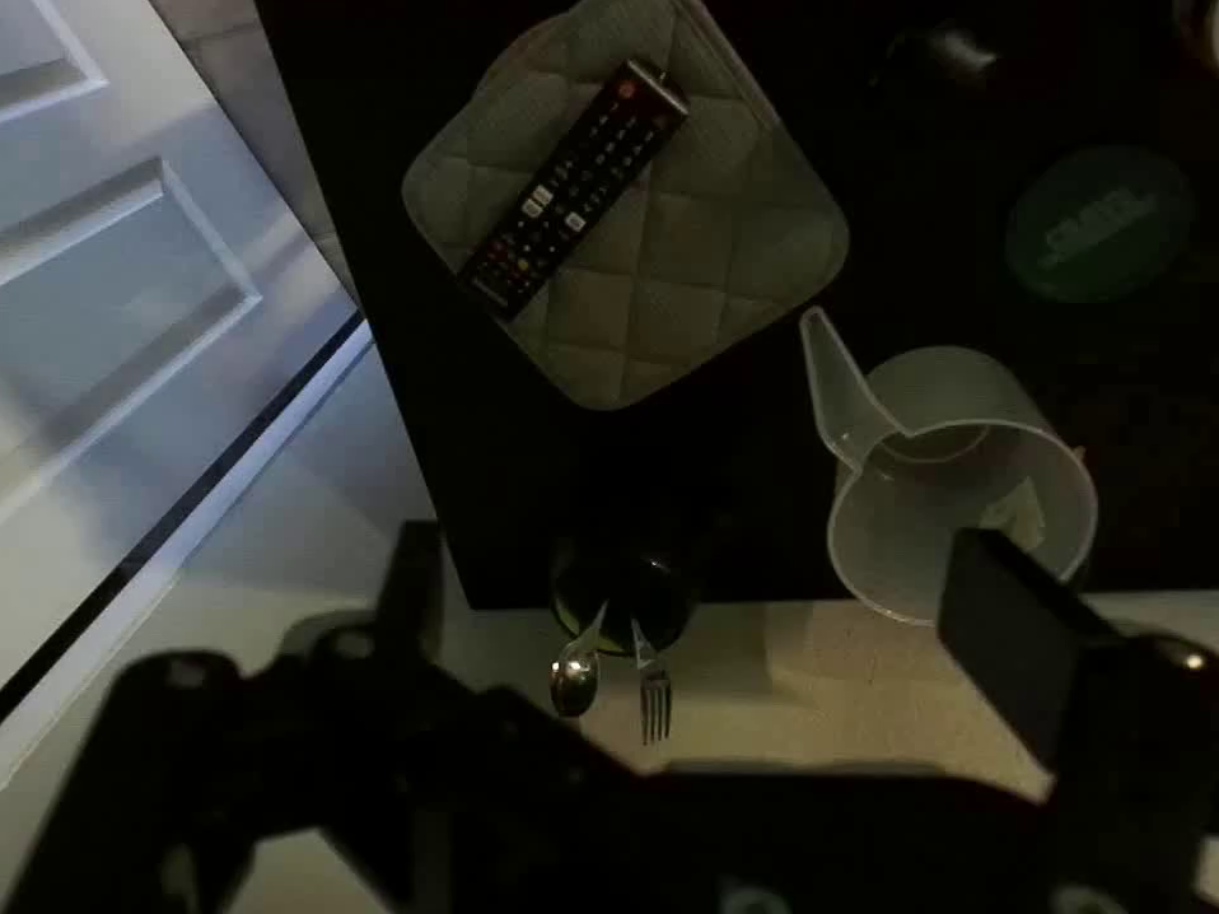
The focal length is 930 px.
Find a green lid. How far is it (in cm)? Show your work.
Location: (1100, 224)
Edge pixels: (1099, 147), (1099, 303)
Span in the image = 303 − 147 = 156 px
Actual span ≈ 8.5 cm
Depth = focal length × actual span / span in the image = 930 × 8.5 / 156 = 50.7 cm
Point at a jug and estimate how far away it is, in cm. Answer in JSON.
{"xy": [883, 539], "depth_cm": 55.7}
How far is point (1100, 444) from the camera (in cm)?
56.0
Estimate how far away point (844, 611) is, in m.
0.658
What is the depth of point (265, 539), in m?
0.978
